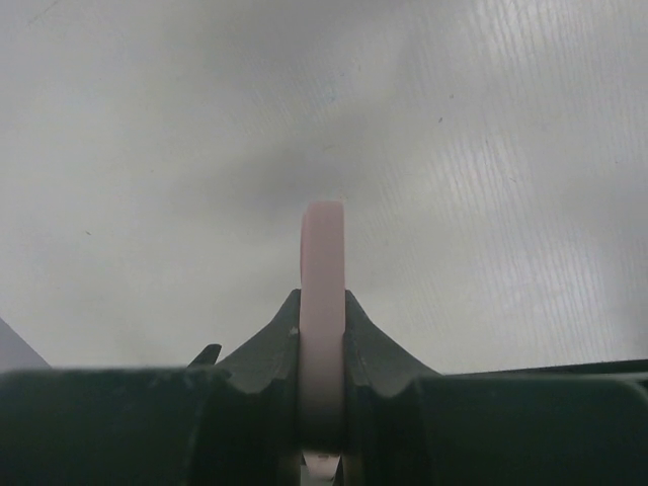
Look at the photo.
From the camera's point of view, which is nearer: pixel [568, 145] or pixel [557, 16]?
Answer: Pixel [557, 16]
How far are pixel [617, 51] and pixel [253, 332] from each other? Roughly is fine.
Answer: Roughly 0.40 m
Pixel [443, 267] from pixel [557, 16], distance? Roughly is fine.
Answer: Roughly 0.19 m
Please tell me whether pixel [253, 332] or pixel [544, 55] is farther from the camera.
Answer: Pixel [253, 332]
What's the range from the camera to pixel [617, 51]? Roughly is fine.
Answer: Roughly 0.23 m
